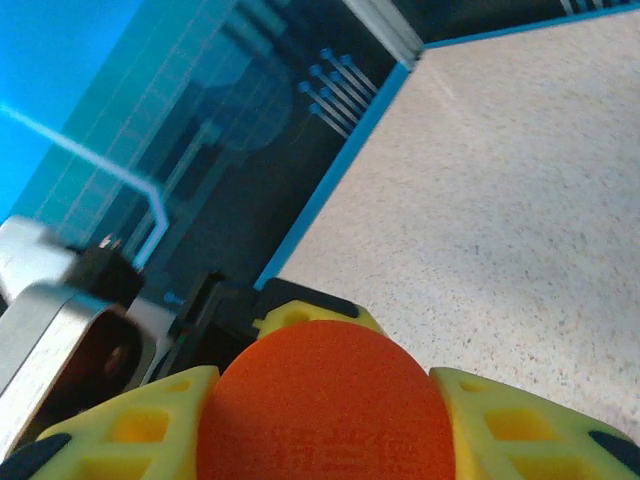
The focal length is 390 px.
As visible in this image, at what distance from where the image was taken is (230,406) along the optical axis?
7.2 cm

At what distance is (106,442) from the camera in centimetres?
6.0

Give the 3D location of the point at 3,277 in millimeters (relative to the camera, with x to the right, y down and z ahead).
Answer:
(-94, 10, 114)

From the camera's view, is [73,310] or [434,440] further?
[73,310]

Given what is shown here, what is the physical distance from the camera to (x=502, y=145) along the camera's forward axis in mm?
475

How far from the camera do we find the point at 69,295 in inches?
3.98

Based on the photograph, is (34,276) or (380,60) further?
(380,60)

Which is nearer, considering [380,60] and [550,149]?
[550,149]

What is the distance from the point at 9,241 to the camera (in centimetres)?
11.8

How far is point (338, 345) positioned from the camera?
82 millimetres

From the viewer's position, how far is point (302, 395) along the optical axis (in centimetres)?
7.3

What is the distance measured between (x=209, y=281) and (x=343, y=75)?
0.684 meters

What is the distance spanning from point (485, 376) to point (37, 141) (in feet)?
2.196

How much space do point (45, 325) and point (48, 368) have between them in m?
0.011

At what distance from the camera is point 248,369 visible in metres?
0.077

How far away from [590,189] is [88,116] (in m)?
0.668

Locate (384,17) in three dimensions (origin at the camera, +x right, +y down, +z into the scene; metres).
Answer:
(0.118, -0.425, 0.728)

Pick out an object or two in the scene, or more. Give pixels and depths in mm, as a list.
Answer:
- cap (320, 410): 72 mm
